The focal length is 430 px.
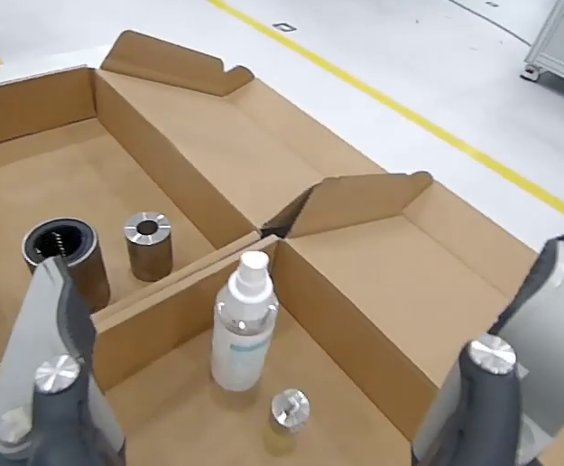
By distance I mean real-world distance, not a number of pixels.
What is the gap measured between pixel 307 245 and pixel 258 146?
21.5cm

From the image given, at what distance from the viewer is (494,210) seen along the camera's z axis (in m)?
1.568

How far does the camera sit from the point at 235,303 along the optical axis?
0.259 meters

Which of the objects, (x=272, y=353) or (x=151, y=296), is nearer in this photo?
(x=151, y=296)

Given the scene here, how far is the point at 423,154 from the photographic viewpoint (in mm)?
1773

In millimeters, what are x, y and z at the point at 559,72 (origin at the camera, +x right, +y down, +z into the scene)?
(1699, -986, 2569)

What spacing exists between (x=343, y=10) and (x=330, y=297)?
313.6 centimetres

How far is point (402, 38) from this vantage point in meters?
2.812

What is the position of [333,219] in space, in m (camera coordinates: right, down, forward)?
(0.044, -0.011, 0.398)

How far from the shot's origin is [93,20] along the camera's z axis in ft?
7.205

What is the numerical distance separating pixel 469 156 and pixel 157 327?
1.805m

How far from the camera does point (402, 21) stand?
3105mm

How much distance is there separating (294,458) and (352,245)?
0.183 meters

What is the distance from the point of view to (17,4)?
2189 mm

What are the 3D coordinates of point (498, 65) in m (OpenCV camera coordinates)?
(1.421, -1.109, 2.804)

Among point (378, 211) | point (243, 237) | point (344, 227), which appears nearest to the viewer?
point (243, 237)

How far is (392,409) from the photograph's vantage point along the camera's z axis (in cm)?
32.8

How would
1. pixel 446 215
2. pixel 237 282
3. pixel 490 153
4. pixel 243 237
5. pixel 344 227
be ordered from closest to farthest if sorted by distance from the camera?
pixel 237 282 → pixel 243 237 → pixel 344 227 → pixel 446 215 → pixel 490 153

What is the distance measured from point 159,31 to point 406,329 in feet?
7.584

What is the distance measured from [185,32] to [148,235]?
86.03 inches

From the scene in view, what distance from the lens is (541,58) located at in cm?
261.6

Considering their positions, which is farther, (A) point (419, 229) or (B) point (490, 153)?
(B) point (490, 153)
